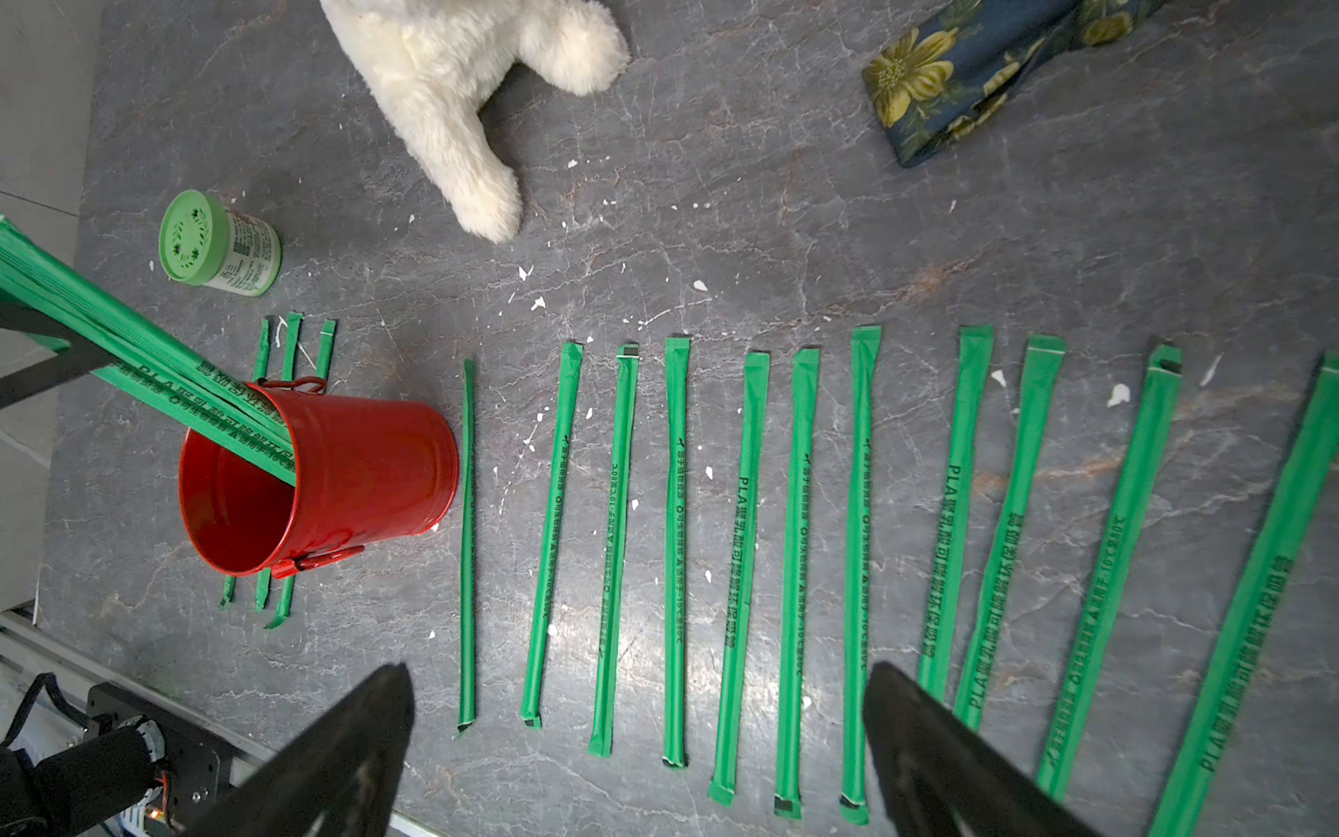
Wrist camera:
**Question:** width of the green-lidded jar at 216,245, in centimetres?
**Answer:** 5.9 centimetres.

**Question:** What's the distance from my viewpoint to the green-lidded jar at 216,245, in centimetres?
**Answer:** 35.8 centimetres.

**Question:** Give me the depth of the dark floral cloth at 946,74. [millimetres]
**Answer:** 225 millimetres.

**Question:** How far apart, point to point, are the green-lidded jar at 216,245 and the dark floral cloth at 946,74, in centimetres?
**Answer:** 49.2 centimetres.

